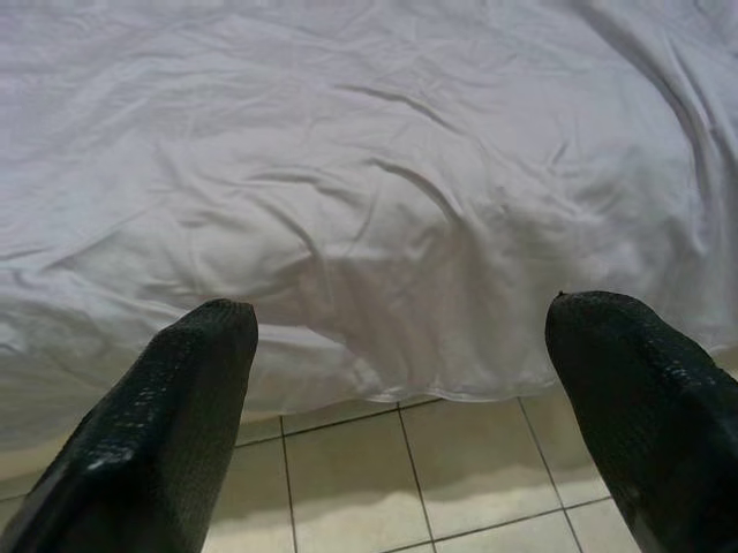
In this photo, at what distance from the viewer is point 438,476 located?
691mm

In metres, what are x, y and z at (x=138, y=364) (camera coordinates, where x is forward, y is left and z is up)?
(0.069, 0.035, -0.013)

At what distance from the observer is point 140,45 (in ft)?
1.576

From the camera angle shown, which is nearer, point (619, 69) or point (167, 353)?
point (167, 353)

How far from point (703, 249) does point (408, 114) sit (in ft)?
0.921

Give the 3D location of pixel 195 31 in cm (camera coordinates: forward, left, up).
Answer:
(49.1, 18.9, 26.5)

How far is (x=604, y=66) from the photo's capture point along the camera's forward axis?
1.329 ft

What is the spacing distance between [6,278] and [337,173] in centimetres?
25.9

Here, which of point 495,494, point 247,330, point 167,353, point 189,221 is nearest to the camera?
point 167,353

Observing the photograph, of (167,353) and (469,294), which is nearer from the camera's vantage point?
(167,353)

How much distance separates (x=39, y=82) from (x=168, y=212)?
24.0 cm

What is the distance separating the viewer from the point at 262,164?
1.234 ft

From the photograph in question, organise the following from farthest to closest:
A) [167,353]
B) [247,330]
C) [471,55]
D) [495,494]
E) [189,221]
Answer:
[495,494], [471,55], [189,221], [247,330], [167,353]

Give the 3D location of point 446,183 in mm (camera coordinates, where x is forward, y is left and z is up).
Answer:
(363, -59, 74)

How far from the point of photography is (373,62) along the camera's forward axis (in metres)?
0.435

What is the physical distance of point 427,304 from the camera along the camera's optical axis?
406 millimetres

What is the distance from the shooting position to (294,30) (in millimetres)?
479

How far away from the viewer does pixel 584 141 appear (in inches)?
14.76

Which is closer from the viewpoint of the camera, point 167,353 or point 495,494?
point 167,353

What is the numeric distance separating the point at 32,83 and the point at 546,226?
50.4cm

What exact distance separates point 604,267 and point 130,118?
438mm

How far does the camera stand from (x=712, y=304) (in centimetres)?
43.0
